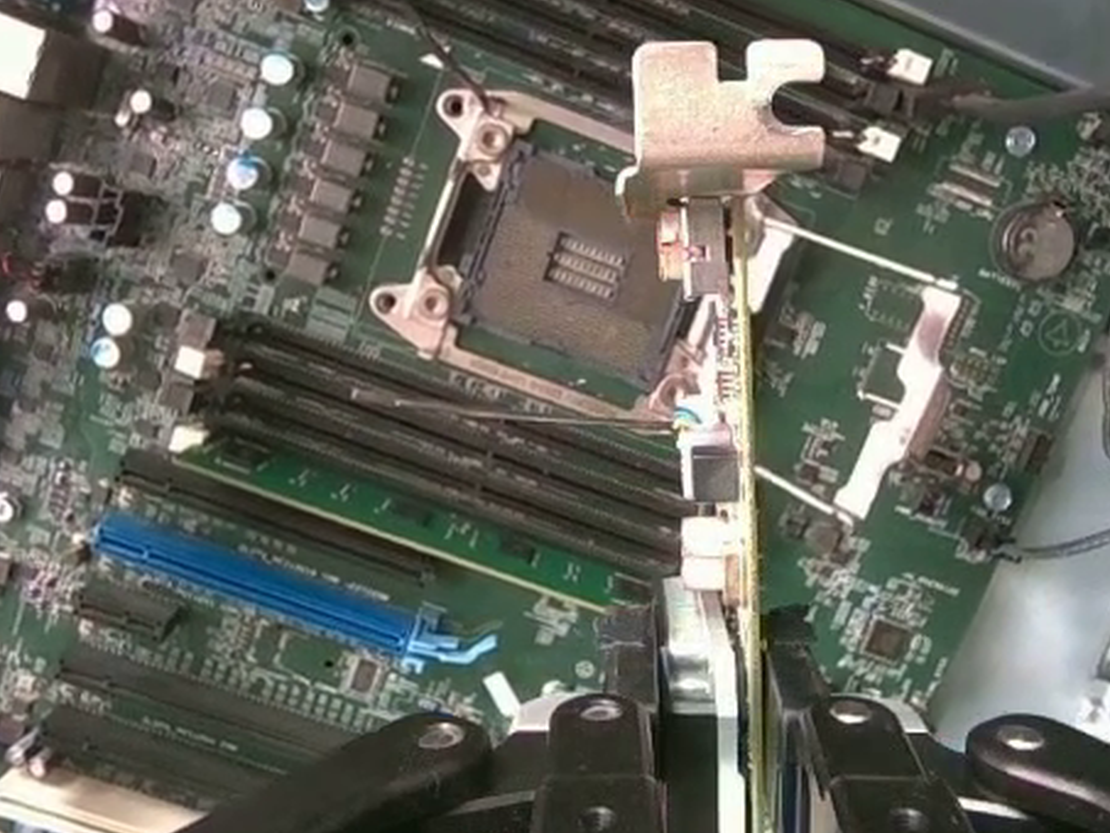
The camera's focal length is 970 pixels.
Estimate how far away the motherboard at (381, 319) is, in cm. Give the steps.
Real size ≈ 30.0 cm
Opposite edges: (1, 280), (1073, 392)
Size in the image = sqrt((1073 - 1)^2 + (392 - 280)^2) = 1078 px
Distance from the camera = focal length * real size / size in the image = 970 * 30.0 / 1078 = 27.0 cm
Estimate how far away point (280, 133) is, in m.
0.255
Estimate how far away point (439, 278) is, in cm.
26.2
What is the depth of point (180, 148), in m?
0.257
